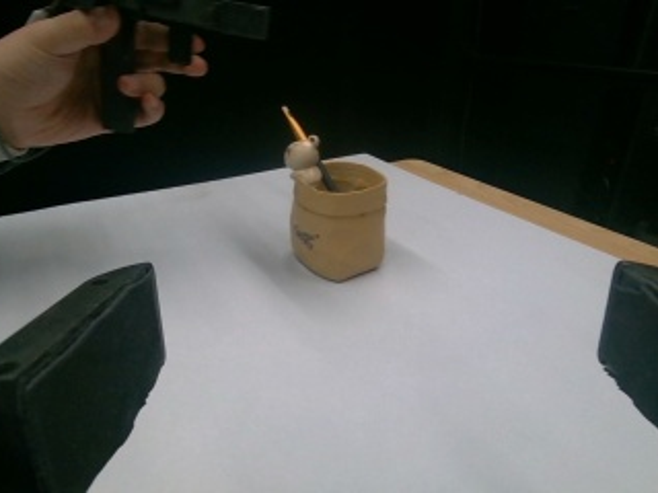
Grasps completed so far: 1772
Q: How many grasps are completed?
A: 1772 grasps
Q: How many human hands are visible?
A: One hand
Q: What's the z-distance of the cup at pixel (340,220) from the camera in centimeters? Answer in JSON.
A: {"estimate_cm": 33.5}
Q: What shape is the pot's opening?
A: Roughly round
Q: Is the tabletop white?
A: Yes, the tabletop is white.
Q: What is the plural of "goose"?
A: The plural of "goose" is "geese".
